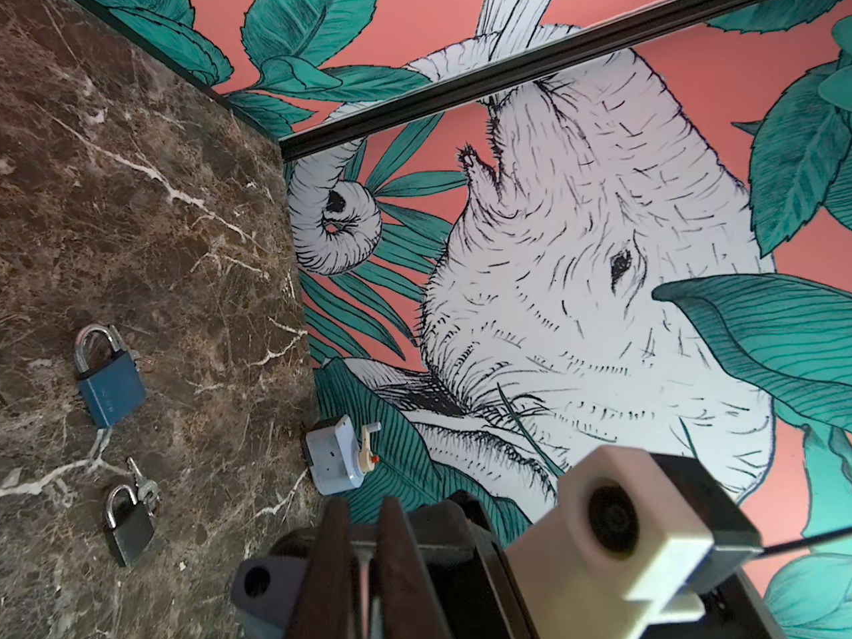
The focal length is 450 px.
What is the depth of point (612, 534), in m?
0.141
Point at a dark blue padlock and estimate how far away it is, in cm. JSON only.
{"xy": [114, 393], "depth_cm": 34.3}
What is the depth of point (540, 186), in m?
0.699
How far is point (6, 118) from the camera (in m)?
0.323
